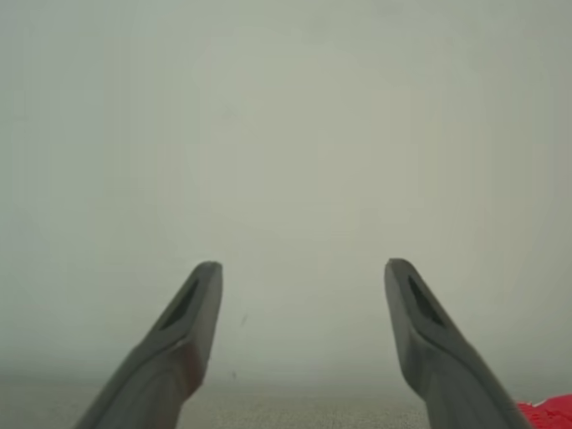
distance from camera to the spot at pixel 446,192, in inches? about 16.9 inches
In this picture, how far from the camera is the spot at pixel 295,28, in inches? about 15.2 inches
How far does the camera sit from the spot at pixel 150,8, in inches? about 15.4 inches
